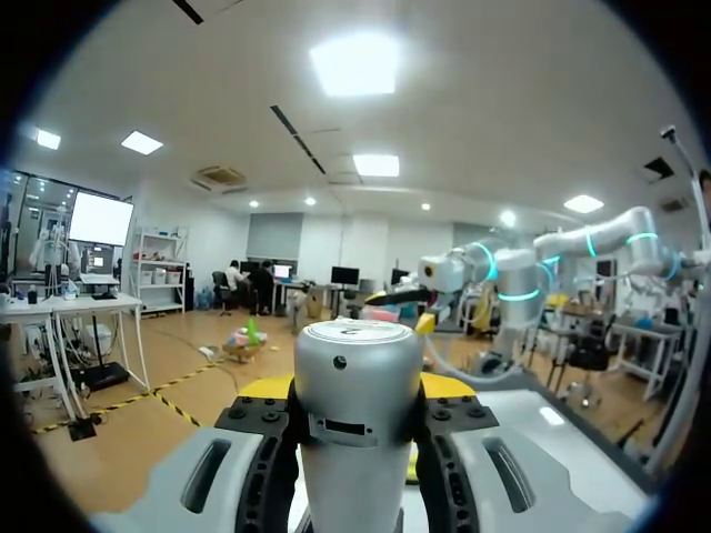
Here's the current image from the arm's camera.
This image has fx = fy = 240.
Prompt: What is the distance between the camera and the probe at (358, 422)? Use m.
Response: 0.070 m.

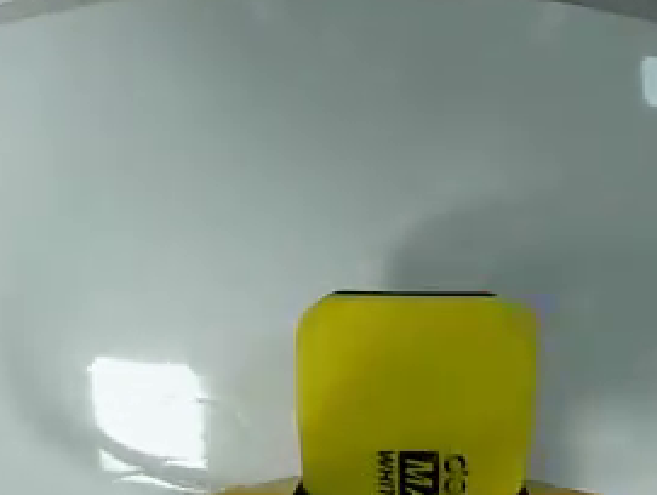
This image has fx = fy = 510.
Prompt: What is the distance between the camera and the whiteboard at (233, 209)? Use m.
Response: 0.166 m.

